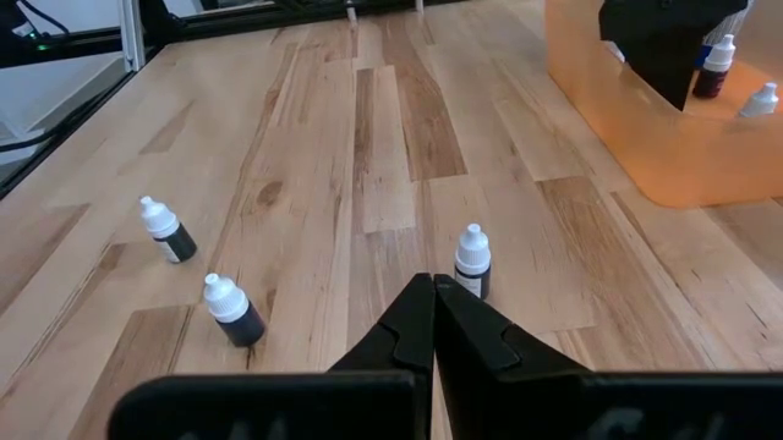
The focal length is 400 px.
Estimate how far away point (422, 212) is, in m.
0.274
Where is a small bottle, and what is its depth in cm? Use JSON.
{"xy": [169, 234], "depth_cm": 25.1}
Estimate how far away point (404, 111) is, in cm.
38.3
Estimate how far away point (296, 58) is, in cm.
52.7
